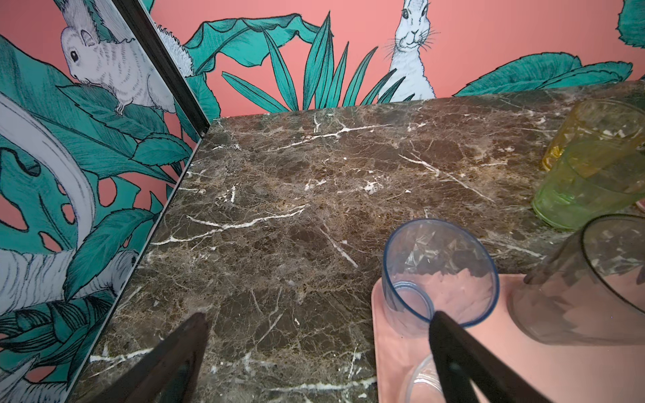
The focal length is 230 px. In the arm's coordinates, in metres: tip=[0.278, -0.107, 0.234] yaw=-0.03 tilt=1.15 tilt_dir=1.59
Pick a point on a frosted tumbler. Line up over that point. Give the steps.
Frosted tumbler: at (578, 300)
Going straight down, the gripper lands at: (335, 368)
Error right in the picture ≈ 0.202 m
Error up in the picture ≈ 0.031 m
Picture right, in the arm's axes = (cos(yaw), sin(yaw)) = (cos(-0.03), sin(-0.03)) = (1.000, -0.030)
Picture up, in the arm's axes = (-sin(yaw), cos(yaw)) = (0.030, 1.000)
Move = error right × picture right + error up × picture up = 0.202 × (1.000, -0.030) + 0.031 × (0.030, 1.000) = (0.203, 0.025) m
Target = tip + move = (0.278, -0.107) + (0.203, 0.025) = (0.481, -0.082) m
Distance to move = √(0.203² + 0.025²) = 0.205 m
Already lined up (within 0.02 m)? 0.205 ≥ 0.02, so no
